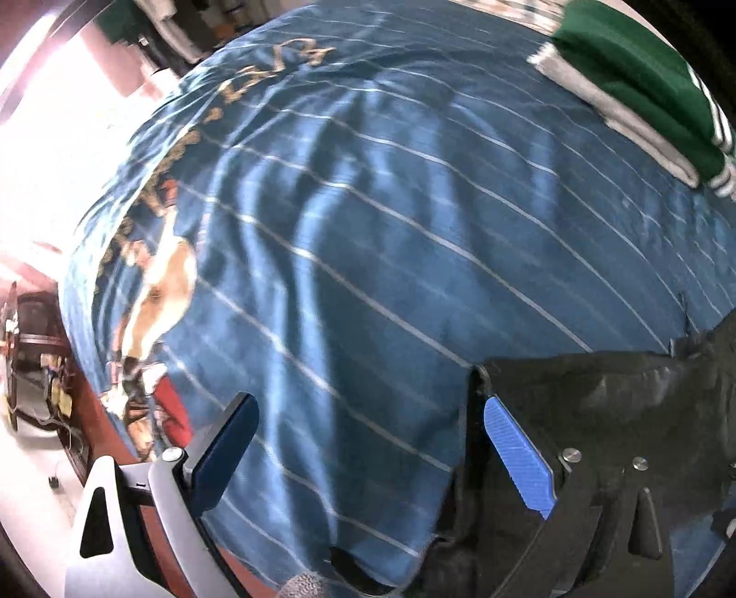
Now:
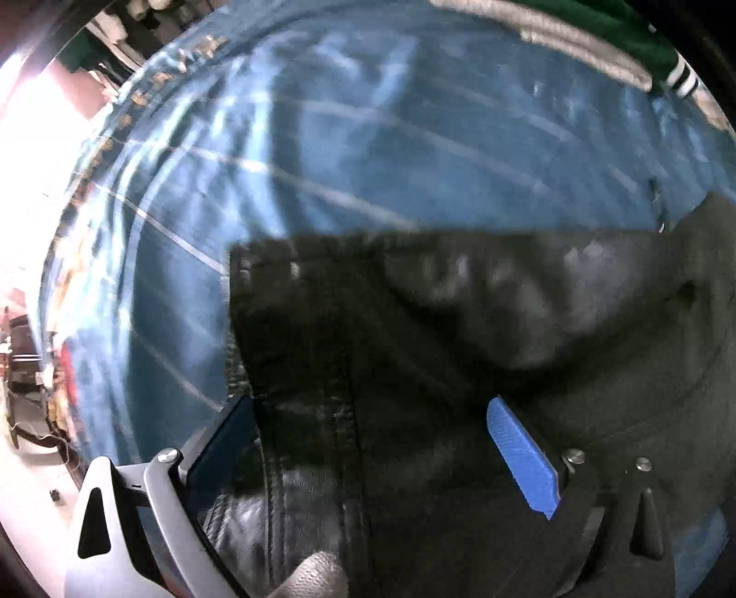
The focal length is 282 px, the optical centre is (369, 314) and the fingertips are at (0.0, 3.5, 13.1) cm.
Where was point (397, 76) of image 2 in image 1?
[547, 181]
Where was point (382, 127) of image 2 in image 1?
[546, 241]
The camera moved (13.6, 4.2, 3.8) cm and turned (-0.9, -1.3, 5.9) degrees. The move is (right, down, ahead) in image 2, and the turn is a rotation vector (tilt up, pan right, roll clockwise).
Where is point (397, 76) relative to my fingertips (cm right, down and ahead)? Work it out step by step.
Same point in image 1: (547, 181)
Lens distortion: too large to triangulate
Estimated depth: about 16.2 cm
Right of the camera: about 2.2 cm
Down from the camera: about -18.7 cm
From the fingertips = (right, down, depth) - fingertips = (2.2, -18.7, 16.2) - (0.0, 3.5, 13.1) = (2.2, -22.2, 3.1) cm
Would closing now pinch that exact spot? no
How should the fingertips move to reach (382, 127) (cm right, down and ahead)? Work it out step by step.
Same point in image 1: (546, 241)
Lens distortion: too large to triangulate
Estimated depth: about 15.2 cm
Right of the camera: about 0.8 cm
Down from the camera: about -12.0 cm
From the fingertips = (right, down, depth) - fingertips = (0.8, -12.0, 15.2) - (0.0, 3.5, 13.1) = (0.8, -15.5, 2.1) cm
Would closing now pinch that exact spot? no
